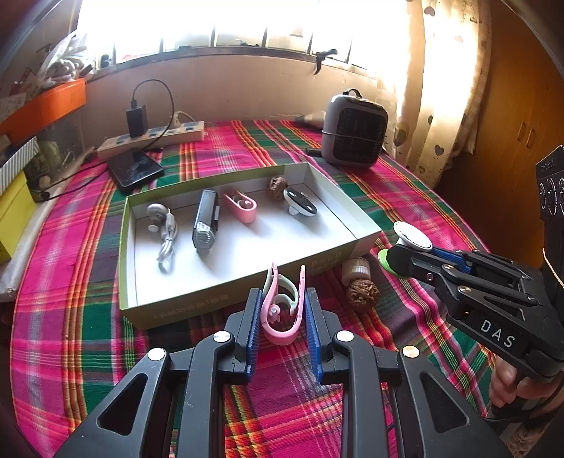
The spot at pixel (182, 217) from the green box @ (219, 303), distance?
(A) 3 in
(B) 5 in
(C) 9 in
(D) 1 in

(B) 5 in

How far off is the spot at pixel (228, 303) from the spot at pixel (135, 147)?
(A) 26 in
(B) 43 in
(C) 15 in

(C) 15 in

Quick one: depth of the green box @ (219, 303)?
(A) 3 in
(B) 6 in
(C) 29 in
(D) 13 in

(B) 6 in

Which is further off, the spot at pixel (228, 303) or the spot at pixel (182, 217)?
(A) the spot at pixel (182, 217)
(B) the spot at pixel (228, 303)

(A) the spot at pixel (182, 217)

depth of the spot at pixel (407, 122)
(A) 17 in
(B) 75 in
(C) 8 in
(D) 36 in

(A) 17 in

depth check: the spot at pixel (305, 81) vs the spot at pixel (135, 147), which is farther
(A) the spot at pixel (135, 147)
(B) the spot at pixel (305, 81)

(B) the spot at pixel (305, 81)

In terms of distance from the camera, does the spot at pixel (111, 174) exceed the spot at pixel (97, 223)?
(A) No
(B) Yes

(B) Yes

